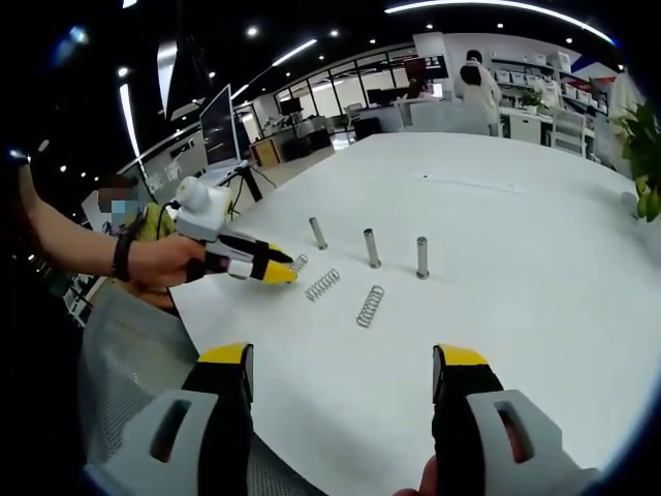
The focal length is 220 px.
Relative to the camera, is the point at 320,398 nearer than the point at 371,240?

Yes.

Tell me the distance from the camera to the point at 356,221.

About 41.1 cm.

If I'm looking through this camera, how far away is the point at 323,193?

About 56.3 cm.

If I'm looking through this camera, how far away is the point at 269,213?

About 57.0 cm.

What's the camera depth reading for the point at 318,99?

About 487.6 cm.

